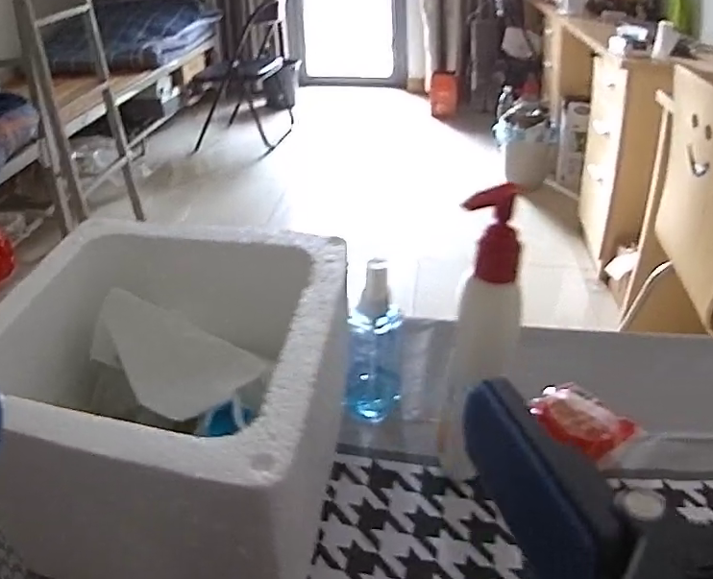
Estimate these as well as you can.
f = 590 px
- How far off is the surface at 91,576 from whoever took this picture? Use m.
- Close to 0.270 m.
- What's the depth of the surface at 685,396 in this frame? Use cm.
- That's 43.7 cm.
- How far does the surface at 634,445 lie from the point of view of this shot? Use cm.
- It's roughly 40.0 cm from the lens.
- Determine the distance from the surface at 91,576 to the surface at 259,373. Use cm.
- Estimated: 15.1 cm.
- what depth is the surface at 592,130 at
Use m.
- The depth is 1.903 m.
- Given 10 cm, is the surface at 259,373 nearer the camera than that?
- no
